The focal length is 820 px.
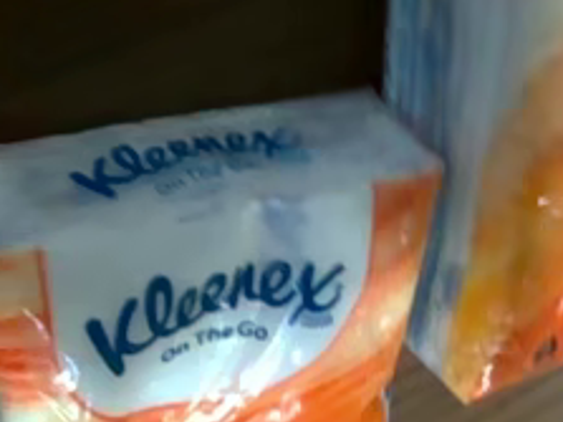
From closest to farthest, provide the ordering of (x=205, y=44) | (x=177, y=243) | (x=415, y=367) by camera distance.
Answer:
(x=177, y=243)
(x=205, y=44)
(x=415, y=367)

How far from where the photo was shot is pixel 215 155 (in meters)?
0.085

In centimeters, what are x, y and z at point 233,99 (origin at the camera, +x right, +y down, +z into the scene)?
(-0.6, -1.4, 10.4)

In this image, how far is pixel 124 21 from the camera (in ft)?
0.305

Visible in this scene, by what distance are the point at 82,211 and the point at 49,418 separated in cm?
2.3

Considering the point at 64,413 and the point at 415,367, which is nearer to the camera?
the point at 64,413

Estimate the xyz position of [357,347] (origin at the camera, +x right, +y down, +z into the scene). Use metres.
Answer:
(0.008, 0.016, 0.095)

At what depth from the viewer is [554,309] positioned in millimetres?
102

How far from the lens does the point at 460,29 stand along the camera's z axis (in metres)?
0.088

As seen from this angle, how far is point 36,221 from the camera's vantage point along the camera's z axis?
74 millimetres

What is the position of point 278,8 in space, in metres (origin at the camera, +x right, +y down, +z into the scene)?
(-0.001, -0.024, 0.101)

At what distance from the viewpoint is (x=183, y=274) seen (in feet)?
0.260

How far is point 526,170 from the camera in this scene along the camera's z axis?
91 mm

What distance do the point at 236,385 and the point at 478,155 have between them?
36 millimetres

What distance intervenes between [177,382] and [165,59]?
38 mm

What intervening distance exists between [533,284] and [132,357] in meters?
0.048

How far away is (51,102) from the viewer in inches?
3.69

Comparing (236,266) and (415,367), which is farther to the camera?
(415,367)

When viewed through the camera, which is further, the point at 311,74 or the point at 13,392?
the point at 311,74

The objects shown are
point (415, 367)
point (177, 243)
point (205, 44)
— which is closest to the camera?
point (177, 243)

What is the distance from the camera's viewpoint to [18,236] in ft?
0.238

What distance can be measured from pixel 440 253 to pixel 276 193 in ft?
0.092

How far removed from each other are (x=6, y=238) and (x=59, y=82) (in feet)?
0.088
